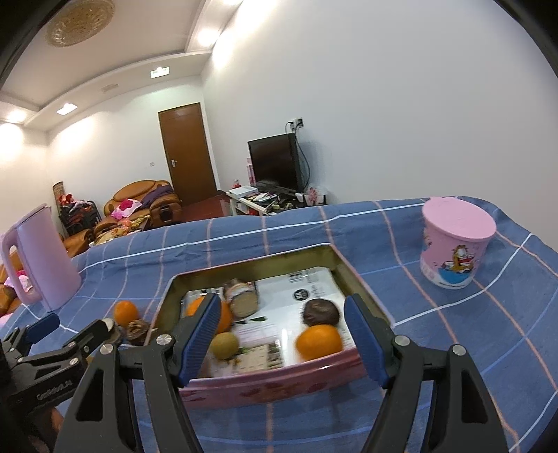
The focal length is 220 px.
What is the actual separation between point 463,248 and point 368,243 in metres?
0.137

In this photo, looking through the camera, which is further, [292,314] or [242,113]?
[242,113]

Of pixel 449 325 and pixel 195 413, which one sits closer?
pixel 195 413

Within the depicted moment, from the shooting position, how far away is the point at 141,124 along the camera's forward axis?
118.66 inches

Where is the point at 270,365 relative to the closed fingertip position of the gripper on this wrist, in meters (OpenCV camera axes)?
(-0.011, 0.074, 0.036)

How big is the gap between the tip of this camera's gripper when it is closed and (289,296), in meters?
0.122

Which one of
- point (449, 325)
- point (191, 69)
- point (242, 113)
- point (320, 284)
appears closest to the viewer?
point (449, 325)

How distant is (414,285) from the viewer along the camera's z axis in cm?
22.2

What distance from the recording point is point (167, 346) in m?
0.067

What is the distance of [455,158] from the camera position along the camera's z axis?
633 millimetres

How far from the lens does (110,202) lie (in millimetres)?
2862

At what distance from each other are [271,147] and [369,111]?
894 mm

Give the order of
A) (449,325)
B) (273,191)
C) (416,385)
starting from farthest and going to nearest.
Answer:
(273,191) > (449,325) > (416,385)

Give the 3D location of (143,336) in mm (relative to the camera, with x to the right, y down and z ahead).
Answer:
(-158, 110, 190)

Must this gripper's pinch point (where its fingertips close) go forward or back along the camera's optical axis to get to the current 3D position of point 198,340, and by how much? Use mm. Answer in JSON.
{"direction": "back", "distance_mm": 49}

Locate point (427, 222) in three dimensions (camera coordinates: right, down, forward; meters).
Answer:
(0.165, -0.021, 0.203)

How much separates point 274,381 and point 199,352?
68mm

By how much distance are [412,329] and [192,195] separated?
442.1 cm

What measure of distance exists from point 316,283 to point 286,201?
134.3 cm

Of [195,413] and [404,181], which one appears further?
[404,181]

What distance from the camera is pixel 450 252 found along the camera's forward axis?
0.180 m

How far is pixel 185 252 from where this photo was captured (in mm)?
313

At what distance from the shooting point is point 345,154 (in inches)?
48.08

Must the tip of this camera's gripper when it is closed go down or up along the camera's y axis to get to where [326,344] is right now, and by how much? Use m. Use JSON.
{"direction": "down", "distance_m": 0.044}

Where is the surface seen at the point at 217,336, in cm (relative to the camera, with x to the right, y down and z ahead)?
(-6.0, 8.9, 17.8)

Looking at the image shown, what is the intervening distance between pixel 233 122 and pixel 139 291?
286.3 centimetres

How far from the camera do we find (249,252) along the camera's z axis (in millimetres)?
301
